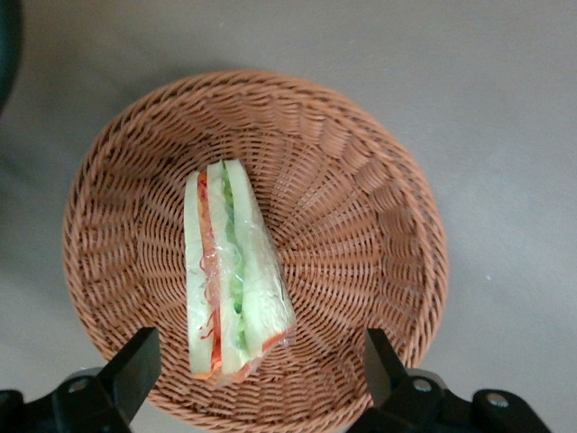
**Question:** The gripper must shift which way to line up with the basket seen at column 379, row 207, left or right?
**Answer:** Right

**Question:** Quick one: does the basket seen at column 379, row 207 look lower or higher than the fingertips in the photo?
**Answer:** Higher

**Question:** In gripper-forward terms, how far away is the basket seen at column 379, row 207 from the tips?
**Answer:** 11.8 centimetres

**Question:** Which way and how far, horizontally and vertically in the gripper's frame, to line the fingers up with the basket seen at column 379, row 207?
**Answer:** Right by 8.2 centimetres and up by 4.4 centimetres

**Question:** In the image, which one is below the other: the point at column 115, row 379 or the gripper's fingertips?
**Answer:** The point at column 115, row 379

